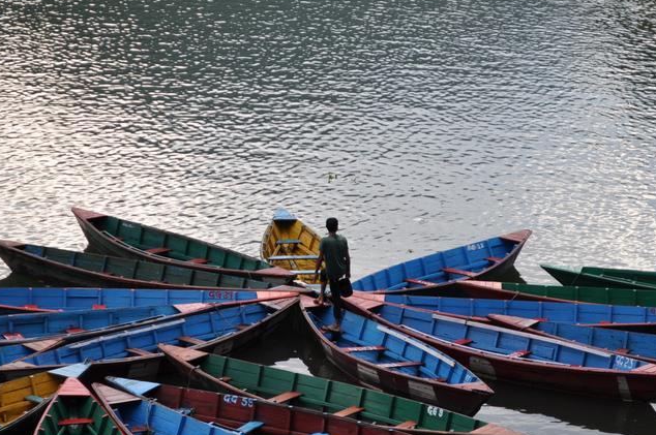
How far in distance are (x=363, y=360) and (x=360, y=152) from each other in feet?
62.0

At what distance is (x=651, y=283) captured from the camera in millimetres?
32590

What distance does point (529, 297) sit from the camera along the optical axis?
103ft

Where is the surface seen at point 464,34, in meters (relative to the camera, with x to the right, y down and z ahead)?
(7.43, -9.99, 61.51)

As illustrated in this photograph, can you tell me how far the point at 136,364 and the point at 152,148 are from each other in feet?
63.8

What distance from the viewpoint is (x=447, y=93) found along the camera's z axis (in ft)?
173

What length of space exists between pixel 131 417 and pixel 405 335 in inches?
292

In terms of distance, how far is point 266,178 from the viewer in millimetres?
42904

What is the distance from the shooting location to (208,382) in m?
26.8

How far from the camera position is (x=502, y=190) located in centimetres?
4216

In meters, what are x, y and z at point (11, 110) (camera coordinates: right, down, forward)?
(-14.00, -4.77, 50.12)

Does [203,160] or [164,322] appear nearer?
[164,322]

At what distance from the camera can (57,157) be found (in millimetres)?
44772

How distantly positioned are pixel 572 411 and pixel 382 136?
21.7 metres

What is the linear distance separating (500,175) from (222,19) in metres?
25.2

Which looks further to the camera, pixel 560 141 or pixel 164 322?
pixel 560 141

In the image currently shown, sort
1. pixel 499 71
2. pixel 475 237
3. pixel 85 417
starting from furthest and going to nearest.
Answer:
pixel 499 71, pixel 475 237, pixel 85 417

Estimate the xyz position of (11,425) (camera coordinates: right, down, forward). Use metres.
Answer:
(-6.87, 4.52, 24.58)

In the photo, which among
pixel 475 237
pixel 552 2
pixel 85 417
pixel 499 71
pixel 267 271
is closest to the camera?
pixel 85 417

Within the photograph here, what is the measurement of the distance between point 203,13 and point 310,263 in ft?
110

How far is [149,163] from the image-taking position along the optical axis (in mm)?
44171

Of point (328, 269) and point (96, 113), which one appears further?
point (96, 113)

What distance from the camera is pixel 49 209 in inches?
1586
